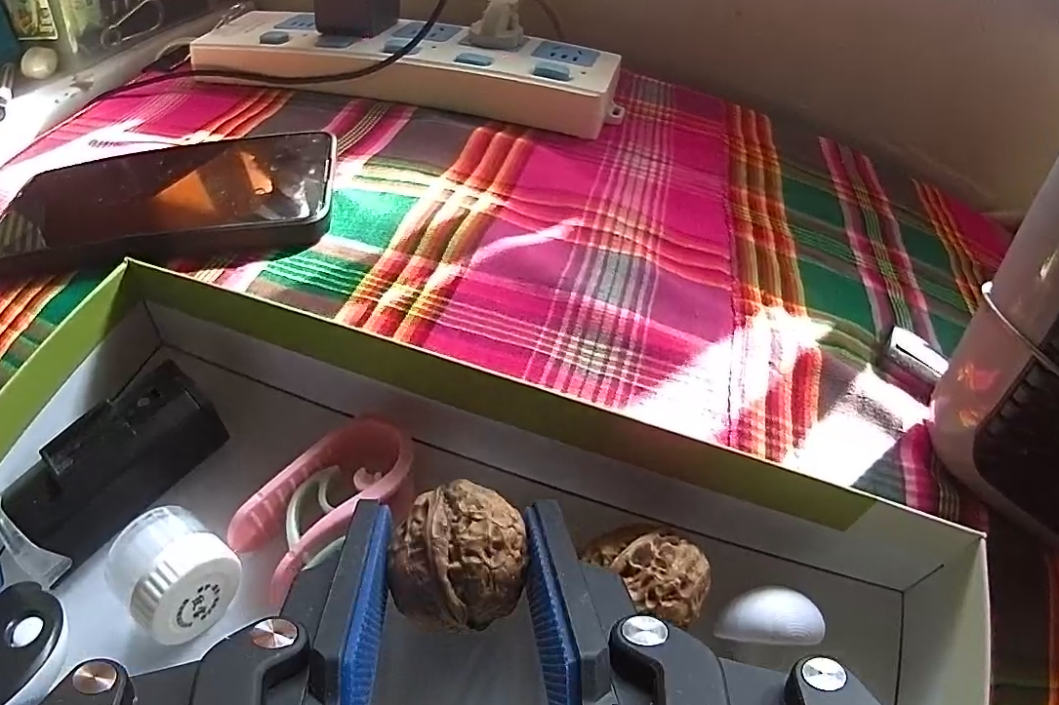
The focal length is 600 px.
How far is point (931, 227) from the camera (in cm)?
26.1
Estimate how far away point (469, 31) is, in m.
0.294
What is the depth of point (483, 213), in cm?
22.5
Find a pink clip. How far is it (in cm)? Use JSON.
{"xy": [370, 450], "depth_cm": 13.7}
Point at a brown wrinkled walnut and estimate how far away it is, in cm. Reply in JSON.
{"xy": [457, 556], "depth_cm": 10.3}
